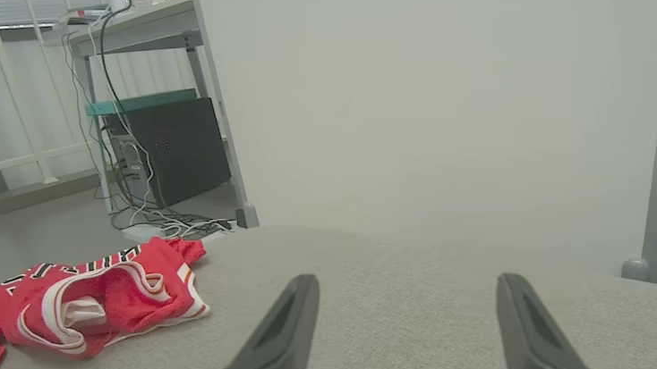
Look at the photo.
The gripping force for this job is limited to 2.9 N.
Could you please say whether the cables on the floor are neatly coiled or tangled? Tangled
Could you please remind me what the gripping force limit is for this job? 2.9 N
distance camera the spot at pixel (493, 153) ~0.759 metres.
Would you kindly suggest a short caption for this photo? Crumpled red garment beside an open gripper
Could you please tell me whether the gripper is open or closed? Open
How far is the jersey near (68, 300) from me, looking through this camera? ~0.373 metres.
